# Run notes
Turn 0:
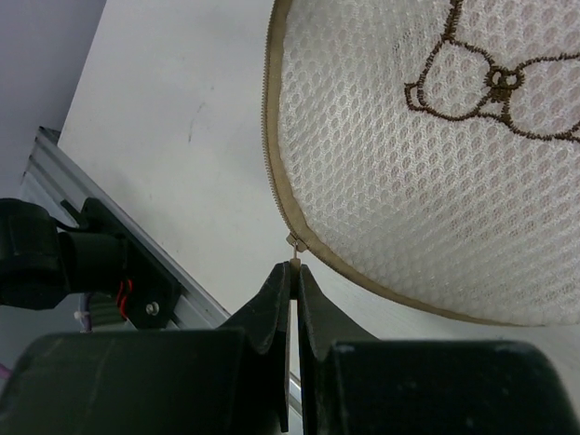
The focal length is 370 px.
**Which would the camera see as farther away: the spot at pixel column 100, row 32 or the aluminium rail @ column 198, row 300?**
spot at pixel column 100, row 32

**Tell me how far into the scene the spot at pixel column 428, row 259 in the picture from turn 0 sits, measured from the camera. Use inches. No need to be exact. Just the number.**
5

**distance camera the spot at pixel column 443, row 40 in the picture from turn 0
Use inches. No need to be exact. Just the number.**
5

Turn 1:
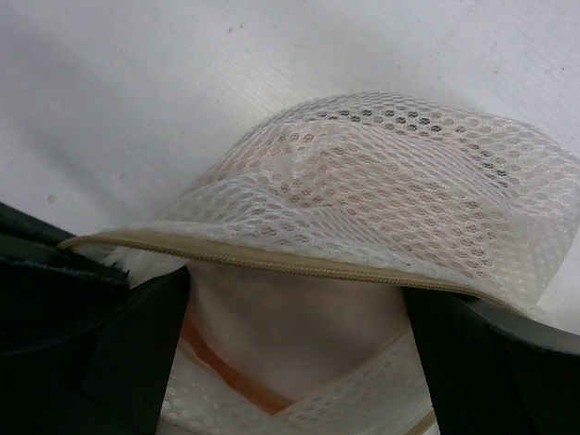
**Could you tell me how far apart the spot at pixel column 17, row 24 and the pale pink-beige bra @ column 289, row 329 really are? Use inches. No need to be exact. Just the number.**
9

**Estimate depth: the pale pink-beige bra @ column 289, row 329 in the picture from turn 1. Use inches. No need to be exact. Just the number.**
6

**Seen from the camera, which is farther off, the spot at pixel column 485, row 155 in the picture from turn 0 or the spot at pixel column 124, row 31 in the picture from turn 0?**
spot at pixel column 124, row 31 in the picture from turn 0

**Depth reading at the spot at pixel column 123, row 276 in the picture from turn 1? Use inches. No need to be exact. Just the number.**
5

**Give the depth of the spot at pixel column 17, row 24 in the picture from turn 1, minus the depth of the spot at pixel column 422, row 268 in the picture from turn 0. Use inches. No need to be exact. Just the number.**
3

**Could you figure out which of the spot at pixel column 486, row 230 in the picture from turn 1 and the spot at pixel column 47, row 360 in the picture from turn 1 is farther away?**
spot at pixel column 486, row 230 in the picture from turn 1

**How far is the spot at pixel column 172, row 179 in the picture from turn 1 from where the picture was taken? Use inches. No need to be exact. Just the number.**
8

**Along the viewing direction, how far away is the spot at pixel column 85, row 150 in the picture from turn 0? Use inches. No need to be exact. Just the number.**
19

